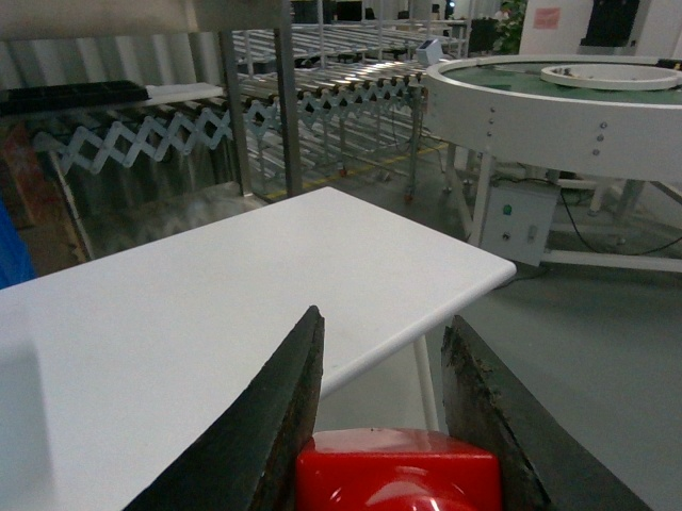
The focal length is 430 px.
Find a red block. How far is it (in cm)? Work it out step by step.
Position in the image: (396, 471)
Opposite edges: (296, 469), (499, 469)
Span in the image = 499 − 296 = 203 px
Actual span ≈ 3.2 cm
Depth = focal length × actual span / span in the image = 430 × 3.2 / 203 = 6.8 cm
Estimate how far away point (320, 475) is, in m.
0.068
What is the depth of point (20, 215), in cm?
102.1
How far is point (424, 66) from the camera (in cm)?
267.8
